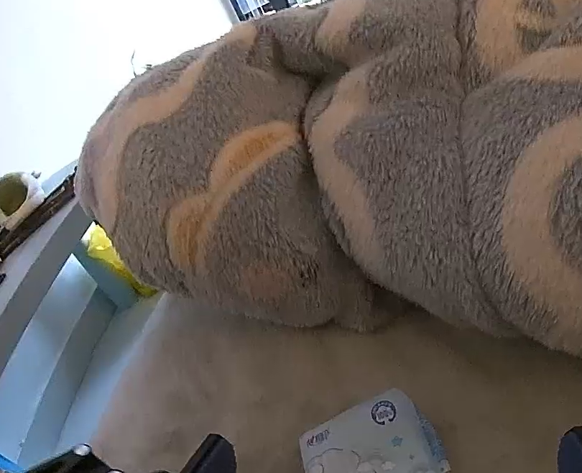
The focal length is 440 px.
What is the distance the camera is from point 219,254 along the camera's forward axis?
0.648 ft

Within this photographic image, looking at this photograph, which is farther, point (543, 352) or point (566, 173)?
point (543, 352)

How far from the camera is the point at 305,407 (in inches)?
8.17

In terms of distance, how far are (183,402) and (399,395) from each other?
133 millimetres

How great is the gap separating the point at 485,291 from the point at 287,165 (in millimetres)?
99

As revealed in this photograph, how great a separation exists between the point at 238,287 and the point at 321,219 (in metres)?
0.05

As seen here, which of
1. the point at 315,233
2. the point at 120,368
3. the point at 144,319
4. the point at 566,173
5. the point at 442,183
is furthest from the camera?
the point at 144,319

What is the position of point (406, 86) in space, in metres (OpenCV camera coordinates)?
(0.044, -0.063, 0.172)

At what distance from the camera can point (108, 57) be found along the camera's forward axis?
1.40 metres

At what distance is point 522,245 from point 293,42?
0.461 ft

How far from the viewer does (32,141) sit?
1.12 metres

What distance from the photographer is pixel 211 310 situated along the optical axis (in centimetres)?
29.3

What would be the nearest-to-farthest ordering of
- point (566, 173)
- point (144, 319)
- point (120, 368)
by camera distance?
point (566, 173), point (120, 368), point (144, 319)

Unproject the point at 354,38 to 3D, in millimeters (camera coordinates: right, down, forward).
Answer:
(23, -88, 180)

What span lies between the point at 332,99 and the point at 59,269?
58.5cm

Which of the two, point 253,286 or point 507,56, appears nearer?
point 507,56

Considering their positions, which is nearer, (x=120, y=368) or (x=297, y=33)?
(x=297, y=33)

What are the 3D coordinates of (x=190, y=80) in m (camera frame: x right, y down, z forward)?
(-0.049, -0.073, 0.194)

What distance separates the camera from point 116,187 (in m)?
0.21

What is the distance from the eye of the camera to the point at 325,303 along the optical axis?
213mm

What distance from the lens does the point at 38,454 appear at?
94.6 centimetres

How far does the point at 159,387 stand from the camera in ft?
0.85

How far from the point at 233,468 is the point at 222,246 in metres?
0.11
